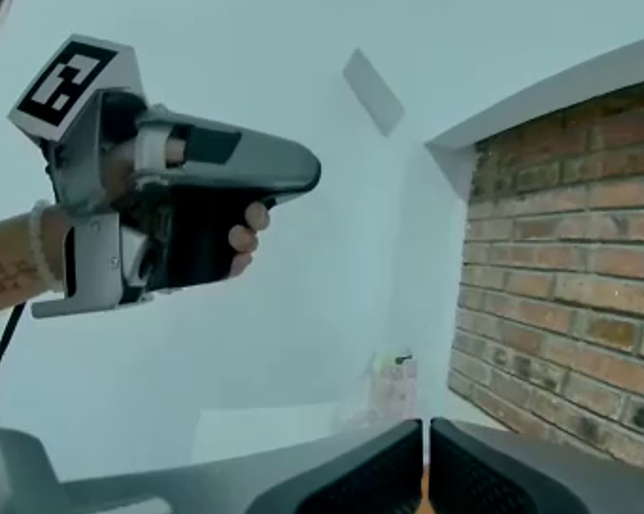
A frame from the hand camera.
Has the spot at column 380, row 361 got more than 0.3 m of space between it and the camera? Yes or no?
Yes.

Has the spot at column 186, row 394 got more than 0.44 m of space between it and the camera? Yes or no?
Yes.

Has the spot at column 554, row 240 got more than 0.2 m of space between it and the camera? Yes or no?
Yes.

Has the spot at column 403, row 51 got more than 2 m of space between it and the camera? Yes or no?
No.

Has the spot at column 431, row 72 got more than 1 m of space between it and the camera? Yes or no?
No.

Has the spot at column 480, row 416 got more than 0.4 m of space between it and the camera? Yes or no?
Yes.

